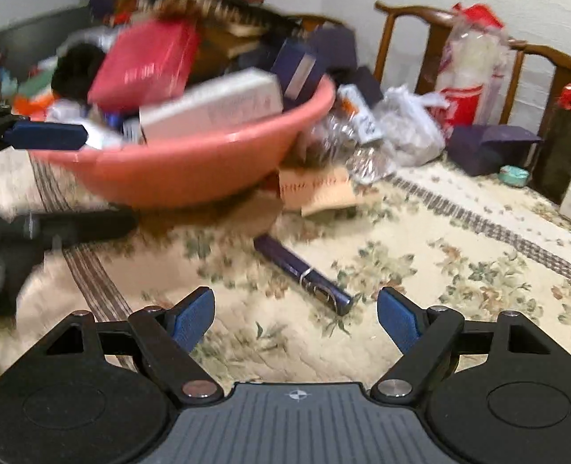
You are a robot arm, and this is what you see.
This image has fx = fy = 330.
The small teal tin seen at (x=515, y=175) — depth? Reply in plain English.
The camera is 38.0 centimetres from the small teal tin seen at (x=515, y=175).

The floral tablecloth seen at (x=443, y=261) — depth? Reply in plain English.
The camera is 28.0 centimetres from the floral tablecloth seen at (x=443, y=261).

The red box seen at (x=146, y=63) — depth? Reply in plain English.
The camera is 22.2 centimetres from the red box seen at (x=146, y=63).

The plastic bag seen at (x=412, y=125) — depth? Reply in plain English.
The camera is 41.5 centimetres from the plastic bag seen at (x=412, y=125).

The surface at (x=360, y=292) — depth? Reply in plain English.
The camera is 25.4 centimetres from the surface at (x=360, y=292).

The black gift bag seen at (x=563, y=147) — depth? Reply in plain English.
The camera is 34.3 centimetres from the black gift bag seen at (x=563, y=147).

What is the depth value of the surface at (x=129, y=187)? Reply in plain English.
Roughly 24.9 centimetres.

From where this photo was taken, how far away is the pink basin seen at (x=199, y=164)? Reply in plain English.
The depth is 23.8 centimetres.

